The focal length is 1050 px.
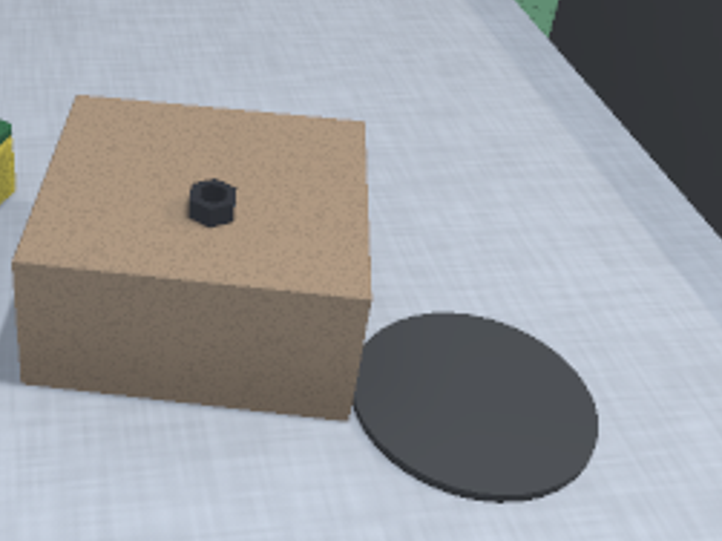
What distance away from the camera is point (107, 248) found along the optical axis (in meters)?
0.34

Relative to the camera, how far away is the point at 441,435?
38.1cm

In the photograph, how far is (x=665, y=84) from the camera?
1.01 meters

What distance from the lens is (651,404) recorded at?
41.5 centimetres

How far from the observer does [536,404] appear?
40.0 centimetres

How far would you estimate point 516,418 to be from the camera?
1.288 feet

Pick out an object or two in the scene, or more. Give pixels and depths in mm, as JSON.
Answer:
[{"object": "nut", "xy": [211, 202], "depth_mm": 357}, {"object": "coaster", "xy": [476, 407], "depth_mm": 394}, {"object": "box", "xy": [188, 280], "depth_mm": 340}]

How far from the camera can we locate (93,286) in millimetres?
341

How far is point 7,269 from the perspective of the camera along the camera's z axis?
416mm
